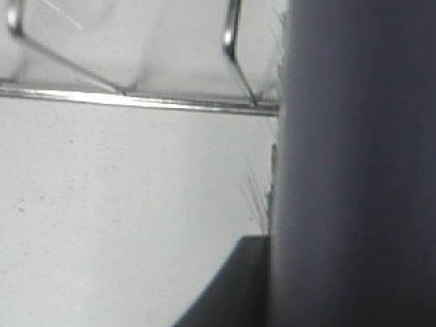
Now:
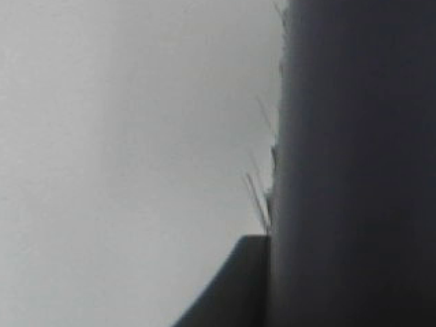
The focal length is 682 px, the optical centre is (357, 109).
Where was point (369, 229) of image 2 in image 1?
moved
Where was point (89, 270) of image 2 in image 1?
out of view
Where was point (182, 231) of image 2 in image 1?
out of view
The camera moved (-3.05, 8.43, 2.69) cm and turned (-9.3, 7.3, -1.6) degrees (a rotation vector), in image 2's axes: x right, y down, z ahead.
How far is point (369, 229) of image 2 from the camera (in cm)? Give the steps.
Match in image 1: it moved, so can't triangulate
Estimated depth ≈ 9.0 cm
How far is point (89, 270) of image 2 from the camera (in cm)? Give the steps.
Match in image 1: out of view, so can't triangulate
Estimated depth ≈ 20.3 cm
